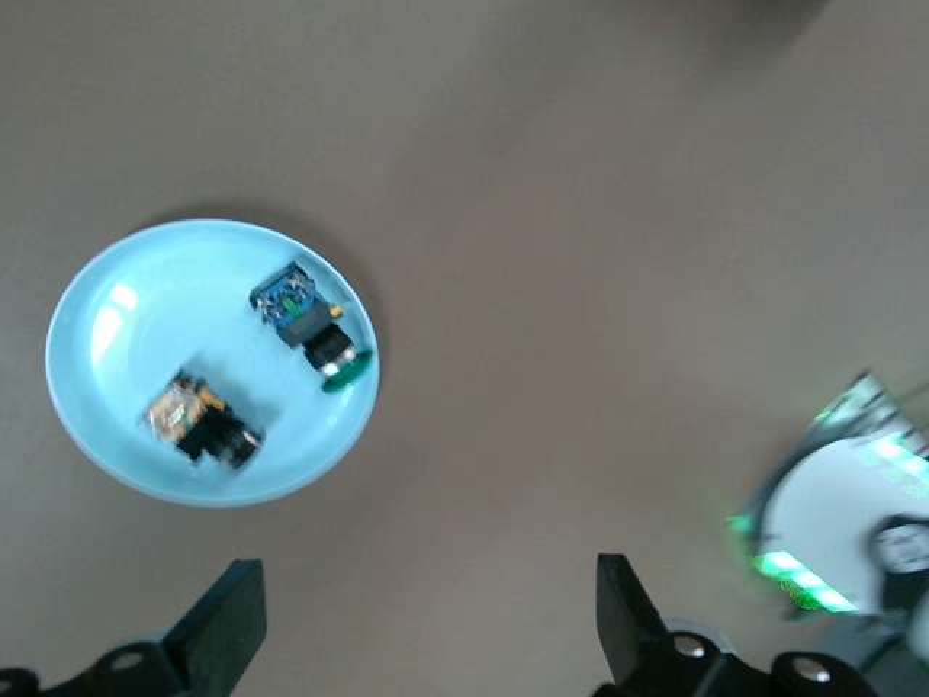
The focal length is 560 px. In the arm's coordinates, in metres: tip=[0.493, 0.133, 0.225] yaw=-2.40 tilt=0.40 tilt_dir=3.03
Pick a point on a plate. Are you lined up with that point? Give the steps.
Plate: at (156, 308)
Spot straight below the gripper: (359, 329)
Offset right in the image ≈ -0.117 m
Offset up in the image ≈ 0.025 m
Image right, in the arm's axes = (cos(yaw), sin(yaw)) = (cos(-2.40), sin(-2.40)) = (-0.737, -0.675)
Image up, in the arm's axes = (-sin(yaw), cos(yaw)) = (0.675, -0.737)
Move = offset right * image right + offset up * image up = -0.117 * (-0.737, -0.675) + 0.025 * (0.675, -0.737) = (0.103, 0.061) m
Target = tip + move = (0.493, 0.133) + (0.103, 0.061) = (0.596, 0.194) m
Length of the move = sqrt(0.103^2 + 0.061^2) = 0.120 m
Lined up (within 0.02 m)? 0.120 >= 0.02, so no
